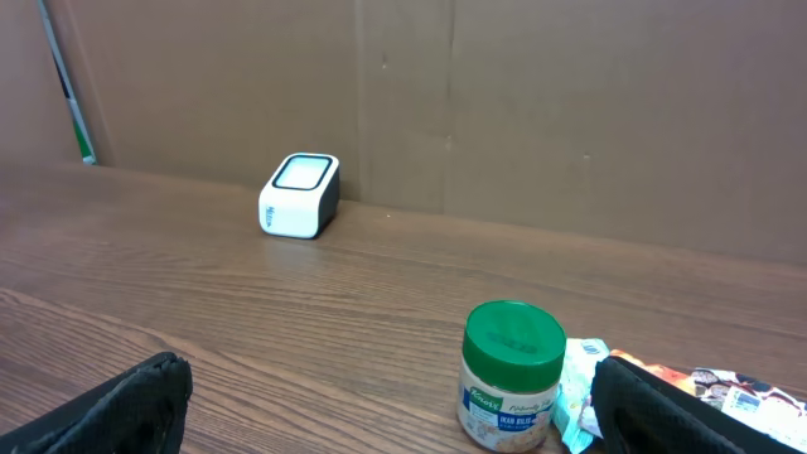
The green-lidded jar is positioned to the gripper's right.
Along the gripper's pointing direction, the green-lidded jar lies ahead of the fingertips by 13.1 centimetres.
